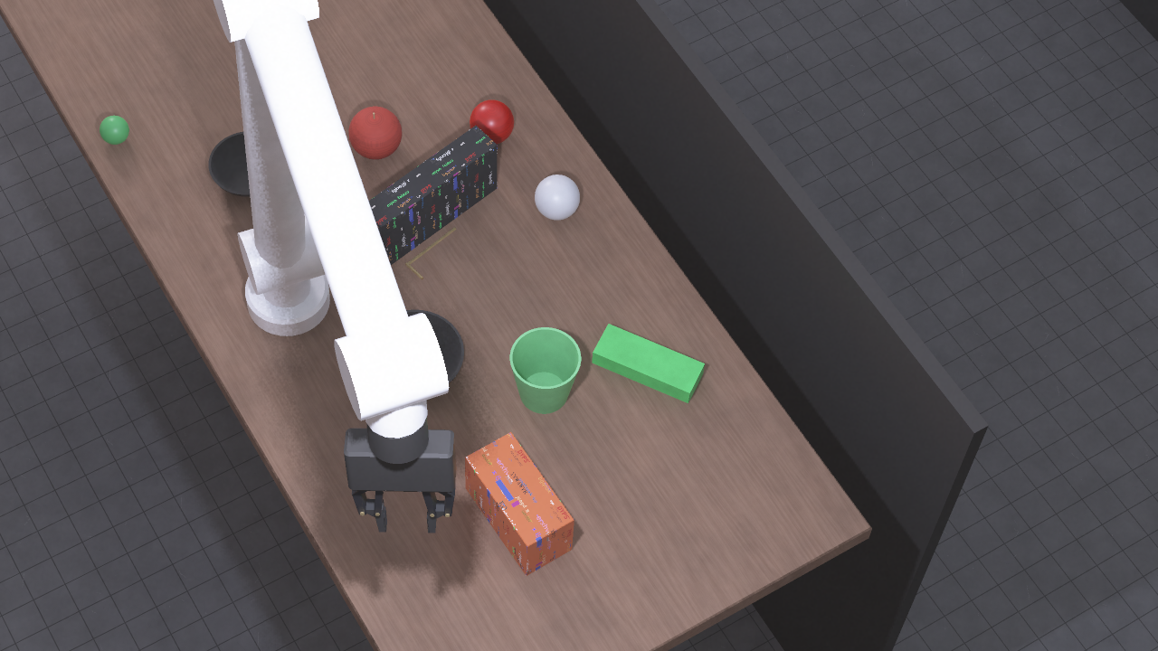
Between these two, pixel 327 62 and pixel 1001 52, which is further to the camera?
pixel 1001 52

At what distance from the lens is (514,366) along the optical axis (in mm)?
2442

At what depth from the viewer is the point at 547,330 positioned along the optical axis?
2456 millimetres

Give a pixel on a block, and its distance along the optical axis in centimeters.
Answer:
(648,363), 250.3 centimeters

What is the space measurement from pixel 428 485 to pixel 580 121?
1095 millimetres

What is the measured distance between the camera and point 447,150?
8.424 feet

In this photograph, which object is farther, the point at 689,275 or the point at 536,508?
the point at 689,275

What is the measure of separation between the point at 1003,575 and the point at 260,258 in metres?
1.45

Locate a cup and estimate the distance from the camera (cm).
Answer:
[545, 368], 251.0 cm

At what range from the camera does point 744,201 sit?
260.5cm

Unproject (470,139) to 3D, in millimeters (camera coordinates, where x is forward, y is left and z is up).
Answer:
(2577, 133, 228)

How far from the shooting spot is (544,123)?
271.2cm

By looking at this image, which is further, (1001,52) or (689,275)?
(1001,52)

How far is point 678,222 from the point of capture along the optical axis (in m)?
2.83

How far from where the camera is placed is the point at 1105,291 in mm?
3595

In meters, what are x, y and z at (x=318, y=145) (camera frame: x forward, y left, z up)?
(1.868, 0.232, 0.161)

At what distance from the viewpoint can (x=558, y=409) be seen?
2492 millimetres

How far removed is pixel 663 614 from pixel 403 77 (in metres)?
0.82

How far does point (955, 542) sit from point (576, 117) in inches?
37.15
